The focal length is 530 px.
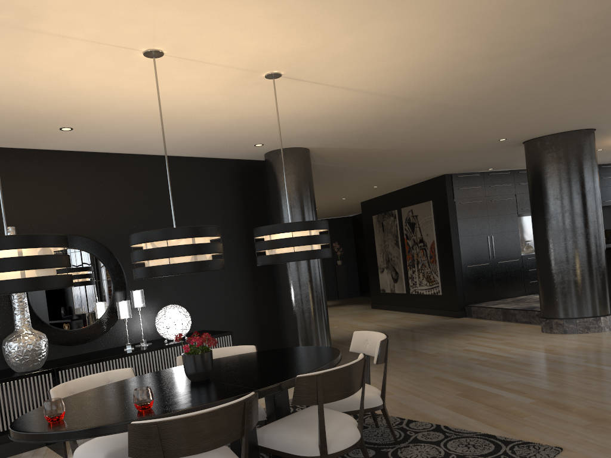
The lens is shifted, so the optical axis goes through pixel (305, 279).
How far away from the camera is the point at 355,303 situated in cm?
1536

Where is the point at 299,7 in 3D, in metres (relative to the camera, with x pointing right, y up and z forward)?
(-0.03, 1.43, 2.76)

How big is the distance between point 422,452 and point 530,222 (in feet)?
29.8

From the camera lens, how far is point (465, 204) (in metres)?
10.0

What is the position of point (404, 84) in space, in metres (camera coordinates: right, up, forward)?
(0.80, 1.57, 4.25)

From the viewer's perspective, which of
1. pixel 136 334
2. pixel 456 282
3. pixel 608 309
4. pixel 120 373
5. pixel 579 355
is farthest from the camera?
pixel 456 282

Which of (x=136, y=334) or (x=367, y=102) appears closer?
(x=367, y=102)

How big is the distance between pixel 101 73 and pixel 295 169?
302 centimetres

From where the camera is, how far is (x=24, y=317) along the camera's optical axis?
4.38 m

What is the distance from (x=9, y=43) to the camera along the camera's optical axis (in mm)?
2787

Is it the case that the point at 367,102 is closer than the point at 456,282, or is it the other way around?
the point at 367,102

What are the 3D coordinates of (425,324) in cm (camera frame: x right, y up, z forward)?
(219, -83, 966)

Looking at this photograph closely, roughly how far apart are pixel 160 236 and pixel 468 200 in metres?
8.23

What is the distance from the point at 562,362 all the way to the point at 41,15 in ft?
18.4

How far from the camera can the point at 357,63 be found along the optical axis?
12.0 ft

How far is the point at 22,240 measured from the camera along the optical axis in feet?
7.75

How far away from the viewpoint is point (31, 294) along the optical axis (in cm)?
480

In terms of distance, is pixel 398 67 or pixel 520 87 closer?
pixel 398 67

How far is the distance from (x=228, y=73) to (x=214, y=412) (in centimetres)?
234

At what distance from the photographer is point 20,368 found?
432cm

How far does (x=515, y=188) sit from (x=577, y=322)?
13.2 ft

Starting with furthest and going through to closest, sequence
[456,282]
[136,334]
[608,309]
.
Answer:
[456,282] → [608,309] → [136,334]

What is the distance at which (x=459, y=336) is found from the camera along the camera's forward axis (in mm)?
8019
